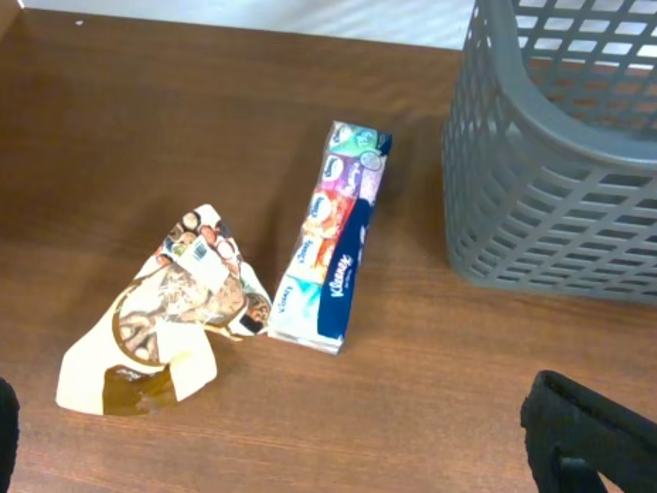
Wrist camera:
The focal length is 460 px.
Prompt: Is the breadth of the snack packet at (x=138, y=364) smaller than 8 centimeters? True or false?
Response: False.

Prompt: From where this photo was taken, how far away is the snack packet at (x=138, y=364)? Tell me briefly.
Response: The range from the camera to the snack packet at (x=138, y=364) is 42.3 centimeters.

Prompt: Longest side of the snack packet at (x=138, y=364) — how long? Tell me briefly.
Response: Measured end to end, the snack packet at (x=138, y=364) is approximately 19.3 centimeters.

